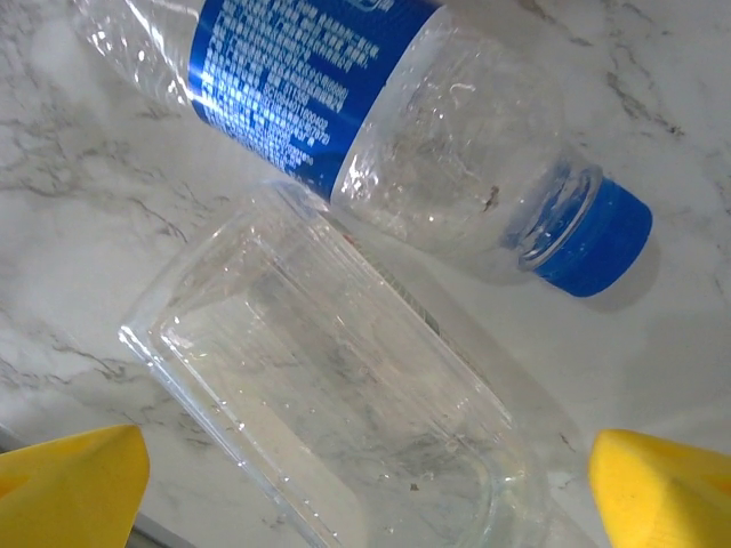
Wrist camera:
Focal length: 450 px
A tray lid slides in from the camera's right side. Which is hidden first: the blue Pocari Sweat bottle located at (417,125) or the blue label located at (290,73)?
the blue Pocari Sweat bottle
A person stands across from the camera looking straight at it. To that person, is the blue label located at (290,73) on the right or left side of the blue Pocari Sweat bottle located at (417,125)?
right
